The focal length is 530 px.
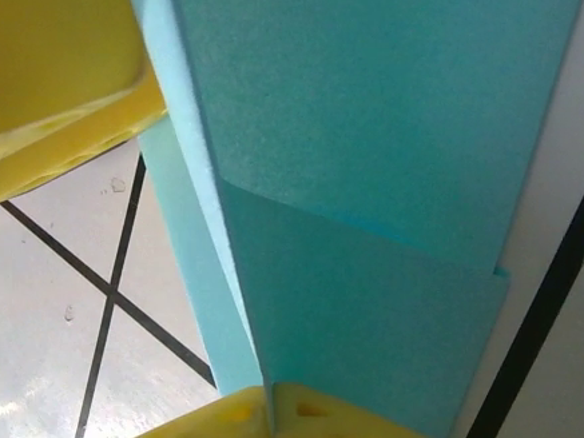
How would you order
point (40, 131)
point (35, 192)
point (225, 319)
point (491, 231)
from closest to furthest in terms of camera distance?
point (40, 131), point (491, 231), point (225, 319), point (35, 192)

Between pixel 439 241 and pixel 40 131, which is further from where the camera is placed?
pixel 439 241

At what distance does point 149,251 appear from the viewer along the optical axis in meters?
0.139

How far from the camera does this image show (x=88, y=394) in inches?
6.27

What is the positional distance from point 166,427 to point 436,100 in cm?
6.6

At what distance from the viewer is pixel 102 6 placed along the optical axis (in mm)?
61

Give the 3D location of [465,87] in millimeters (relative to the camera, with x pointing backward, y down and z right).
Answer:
(-87, -21, 28)

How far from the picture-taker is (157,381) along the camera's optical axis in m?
0.140

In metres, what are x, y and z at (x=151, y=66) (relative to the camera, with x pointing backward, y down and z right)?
(-0.069, -0.020, -0.019)

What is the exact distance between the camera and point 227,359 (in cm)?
11.9

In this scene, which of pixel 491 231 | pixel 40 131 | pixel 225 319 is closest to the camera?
pixel 40 131

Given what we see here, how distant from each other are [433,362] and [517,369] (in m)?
0.013

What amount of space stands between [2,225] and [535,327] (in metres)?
0.179

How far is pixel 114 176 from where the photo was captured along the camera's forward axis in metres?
0.147

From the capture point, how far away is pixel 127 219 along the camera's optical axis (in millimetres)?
144

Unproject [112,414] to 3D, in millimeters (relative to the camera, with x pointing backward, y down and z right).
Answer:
(-152, 58, -53)

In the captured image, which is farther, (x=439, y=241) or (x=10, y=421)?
(x=10, y=421)

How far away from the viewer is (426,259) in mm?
90

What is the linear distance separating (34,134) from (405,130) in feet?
0.191

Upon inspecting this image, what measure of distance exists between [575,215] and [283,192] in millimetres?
48

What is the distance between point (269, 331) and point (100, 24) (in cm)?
6.0

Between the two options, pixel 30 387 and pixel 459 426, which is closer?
pixel 459 426

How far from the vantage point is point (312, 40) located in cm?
9.6
